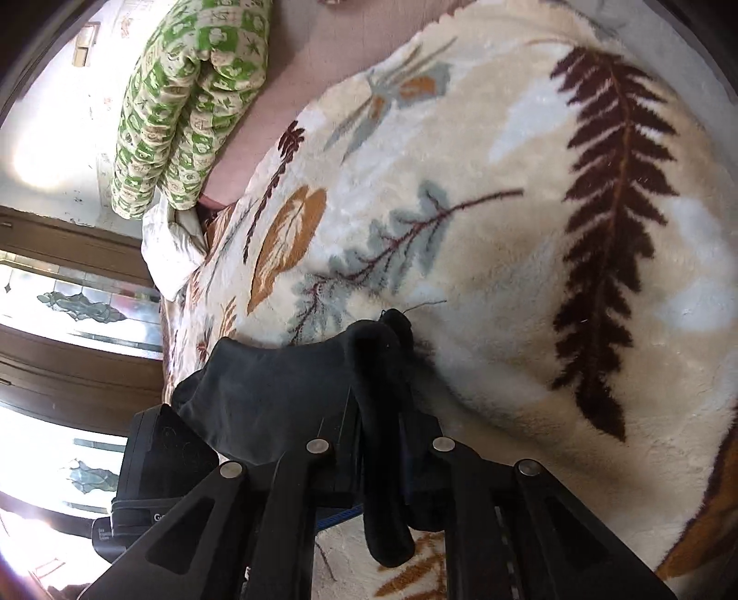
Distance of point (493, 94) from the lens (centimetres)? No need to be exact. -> 12
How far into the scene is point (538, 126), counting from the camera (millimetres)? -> 101
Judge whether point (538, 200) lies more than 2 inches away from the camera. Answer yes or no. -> Yes
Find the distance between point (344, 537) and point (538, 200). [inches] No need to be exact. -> 9
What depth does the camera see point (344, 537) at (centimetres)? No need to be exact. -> 14
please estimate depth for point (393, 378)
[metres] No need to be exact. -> 0.11
